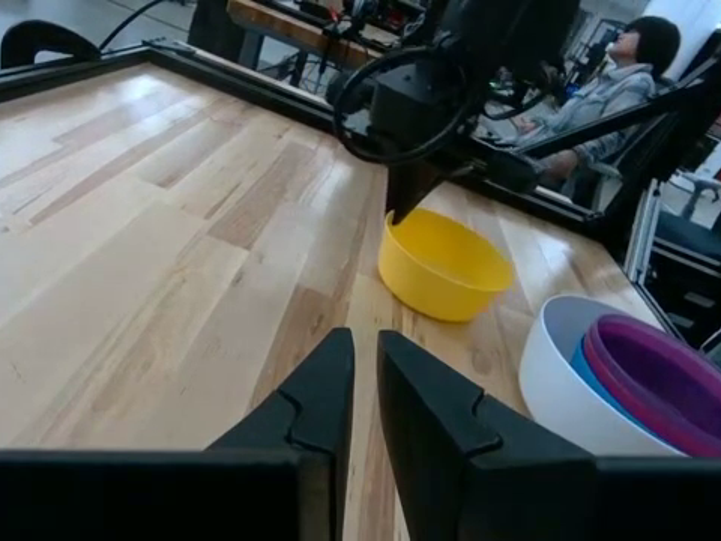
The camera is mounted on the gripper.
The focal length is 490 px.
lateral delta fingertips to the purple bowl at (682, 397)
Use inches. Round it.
Right: 10 in
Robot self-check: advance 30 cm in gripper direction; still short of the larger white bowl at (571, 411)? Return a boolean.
False
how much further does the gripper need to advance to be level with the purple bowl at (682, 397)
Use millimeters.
Roughly 204 mm
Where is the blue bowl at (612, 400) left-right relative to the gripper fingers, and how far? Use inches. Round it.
Right: 7 in
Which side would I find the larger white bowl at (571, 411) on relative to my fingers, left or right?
Right
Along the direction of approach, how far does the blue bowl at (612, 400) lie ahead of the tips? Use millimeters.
Roughly 156 mm
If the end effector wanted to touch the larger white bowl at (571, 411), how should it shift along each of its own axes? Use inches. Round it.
Right: 5 in / down: 5 in / forward: 6 in
